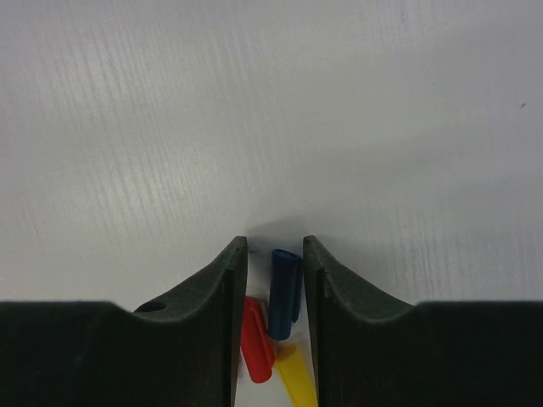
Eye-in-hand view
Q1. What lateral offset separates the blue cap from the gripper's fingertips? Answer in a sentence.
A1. The side offset from the fingertips to the blue cap works out to 0.5cm to the right.

